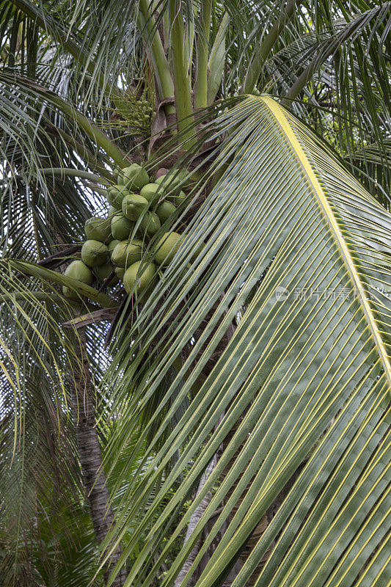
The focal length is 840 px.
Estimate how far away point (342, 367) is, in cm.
273.3
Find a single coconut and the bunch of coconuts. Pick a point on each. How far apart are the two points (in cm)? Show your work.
Single coconut: pixel (76, 274), depth ~ 475.7 cm
Bunch of coconuts: pixel (119, 227), depth ~ 449.6 cm
Gap in the image plane ~ 36.2 cm
Depth gap = 475.7 - 449.6 = 26.1 cm
Total distance = sqrt(gap in the image plane**2 + depth gap**2) = sqrt(36.2**2 + 26.1**2) = 44.6 cm
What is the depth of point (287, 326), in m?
2.93
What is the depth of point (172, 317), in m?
4.39
